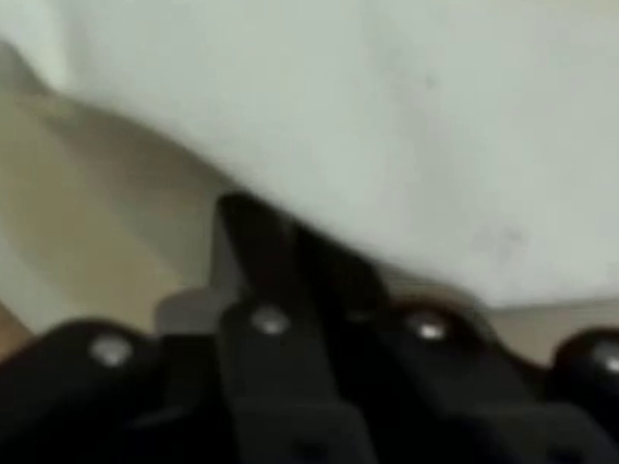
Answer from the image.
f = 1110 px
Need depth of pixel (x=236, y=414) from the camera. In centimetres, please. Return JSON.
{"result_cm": 10.3}
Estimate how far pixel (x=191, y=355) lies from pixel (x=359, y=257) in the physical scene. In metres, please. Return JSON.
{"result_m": 0.032}
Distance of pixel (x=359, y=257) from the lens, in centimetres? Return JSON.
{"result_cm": 15.1}
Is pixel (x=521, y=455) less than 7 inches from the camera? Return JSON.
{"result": true}
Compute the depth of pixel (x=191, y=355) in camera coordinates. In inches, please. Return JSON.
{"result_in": 5.1}
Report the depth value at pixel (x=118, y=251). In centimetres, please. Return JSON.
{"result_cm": 21.9}
